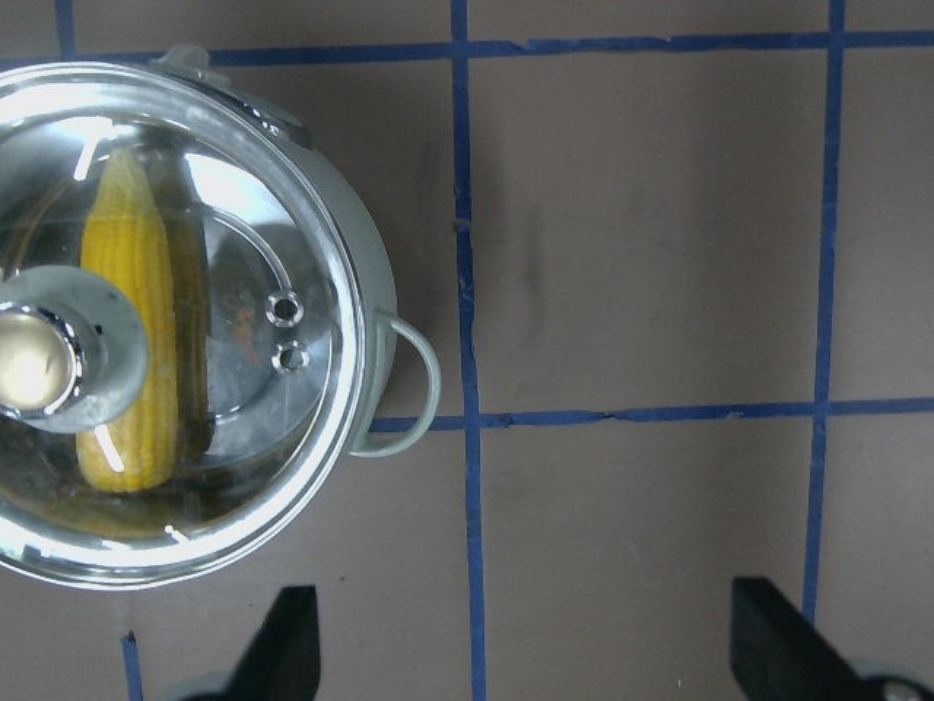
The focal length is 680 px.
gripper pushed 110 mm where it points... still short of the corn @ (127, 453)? Yes
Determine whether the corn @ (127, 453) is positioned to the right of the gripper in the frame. No
